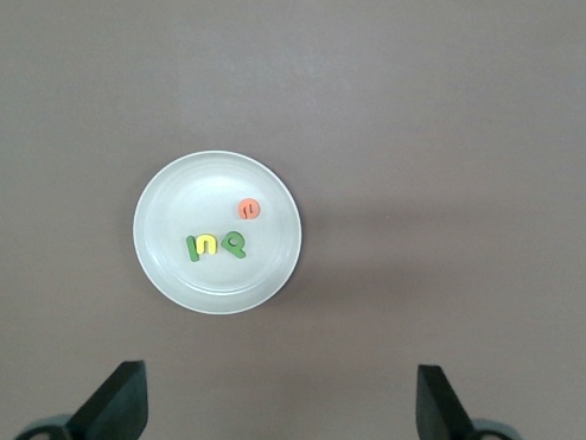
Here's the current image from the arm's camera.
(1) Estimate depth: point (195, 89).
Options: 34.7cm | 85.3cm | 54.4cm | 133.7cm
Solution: 54.4cm
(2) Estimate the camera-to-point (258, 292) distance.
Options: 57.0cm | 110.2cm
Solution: 57.0cm
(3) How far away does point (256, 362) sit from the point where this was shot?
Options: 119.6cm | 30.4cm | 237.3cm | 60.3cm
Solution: 60.3cm
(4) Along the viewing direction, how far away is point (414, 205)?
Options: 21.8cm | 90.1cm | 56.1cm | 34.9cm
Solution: 56.1cm
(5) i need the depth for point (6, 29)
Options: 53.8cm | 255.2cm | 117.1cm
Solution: 53.8cm
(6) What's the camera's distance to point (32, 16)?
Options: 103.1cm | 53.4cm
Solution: 53.4cm
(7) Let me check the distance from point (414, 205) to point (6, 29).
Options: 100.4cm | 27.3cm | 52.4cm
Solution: 52.4cm
